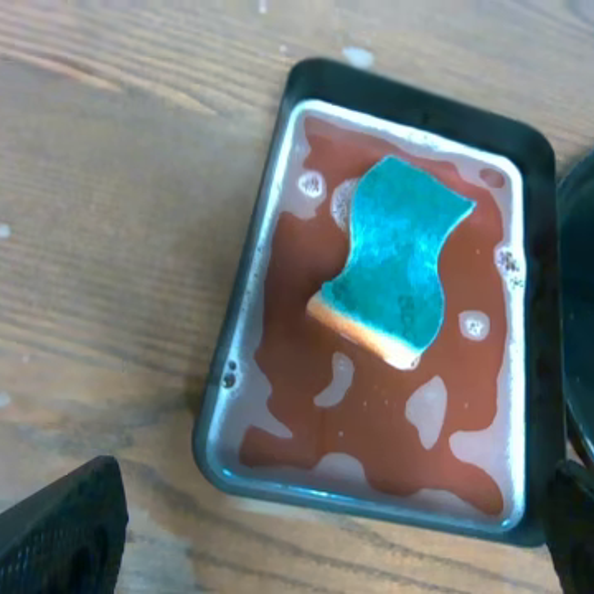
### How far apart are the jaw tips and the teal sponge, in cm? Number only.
22.0

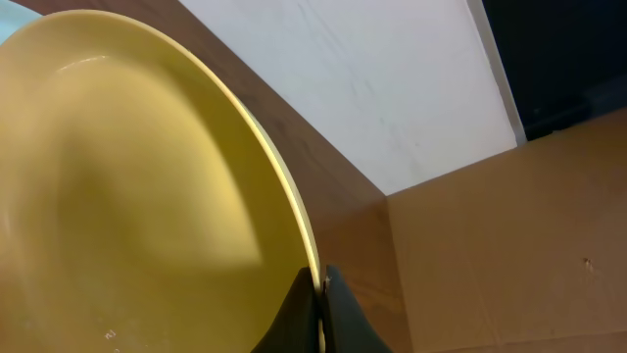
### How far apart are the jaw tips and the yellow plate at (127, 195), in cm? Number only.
8.8

